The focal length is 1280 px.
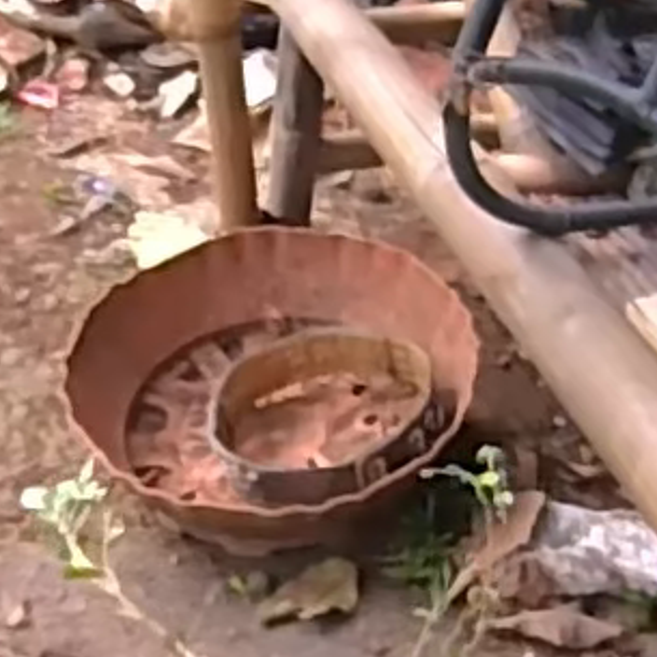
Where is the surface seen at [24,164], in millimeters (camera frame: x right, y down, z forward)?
(-403, -219, 1728)

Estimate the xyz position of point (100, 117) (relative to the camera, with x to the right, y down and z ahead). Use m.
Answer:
(-0.322, -0.300, 1.831)

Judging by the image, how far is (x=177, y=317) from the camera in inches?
52.85

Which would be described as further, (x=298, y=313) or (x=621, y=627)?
(x=298, y=313)

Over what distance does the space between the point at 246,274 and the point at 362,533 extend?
34.1 centimetres

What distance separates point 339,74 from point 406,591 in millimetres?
486

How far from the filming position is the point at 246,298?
54.23 inches

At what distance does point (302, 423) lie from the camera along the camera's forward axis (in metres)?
1.299

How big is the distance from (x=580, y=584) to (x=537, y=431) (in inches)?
8.36

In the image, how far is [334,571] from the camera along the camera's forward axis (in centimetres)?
115.4

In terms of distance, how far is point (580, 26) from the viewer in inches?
42.81

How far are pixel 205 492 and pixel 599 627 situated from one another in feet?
1.259

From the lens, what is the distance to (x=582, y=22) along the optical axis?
108.9cm

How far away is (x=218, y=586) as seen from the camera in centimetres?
115.2

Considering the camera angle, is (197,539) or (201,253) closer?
(197,539)

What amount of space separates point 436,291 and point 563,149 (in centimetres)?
26.3

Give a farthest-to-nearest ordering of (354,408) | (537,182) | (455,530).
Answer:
(354,408), (455,530), (537,182)

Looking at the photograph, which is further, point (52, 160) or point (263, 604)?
point (52, 160)

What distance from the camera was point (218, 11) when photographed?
1.243 metres

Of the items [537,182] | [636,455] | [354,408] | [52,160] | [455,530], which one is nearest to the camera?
[636,455]

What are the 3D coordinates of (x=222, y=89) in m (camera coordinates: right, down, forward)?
(-0.106, -0.242, 1.297)

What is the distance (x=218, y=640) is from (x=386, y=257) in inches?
17.41

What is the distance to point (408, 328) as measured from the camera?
52.50 inches
